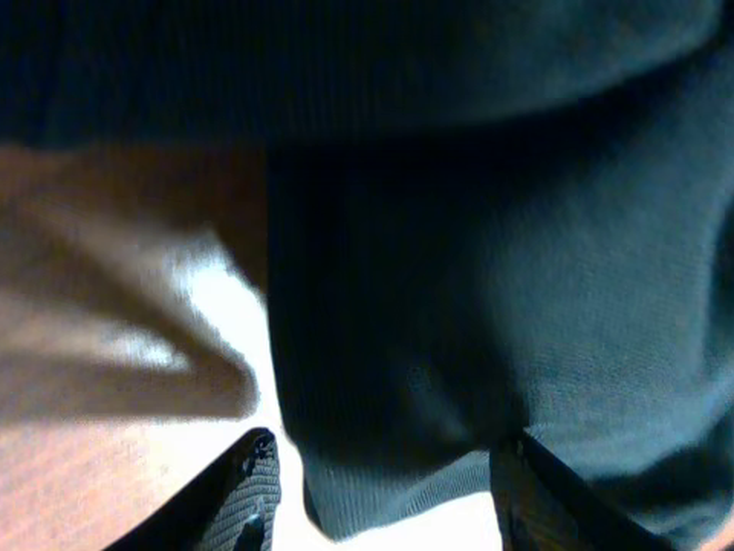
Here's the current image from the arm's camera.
What's the range from the camera to the spot at x=350, y=251? [cm] No need to be exact.
9 cm
Tell me the distance between the camera and the spot at x=162, y=346. [cm] No need to be exact.
9 cm
How far off is the spot at x=561, y=277 from whoever took this picture? [cm] No need to be exact.
9 cm
What's the as-the-crow-flies distance from the spot at x=721, y=66 to the spot at x=17, y=384? [cm] No need to be exact.
13 cm
Note to self: check how much farther the spot at x=343, y=484 is from the camera than the spot at x=17, y=384. [cm] No need to be exact.
2 cm
Depth to the spot at x=721, y=66, please. [cm] No need to be exact.
9 cm
Checking: how far is the spot at x=350, y=251 from the spot at x=343, y=484? [cm] No need to be exact.
5 cm
Is the spot at x=454, y=256 in excess of 20 cm from the lens?
no
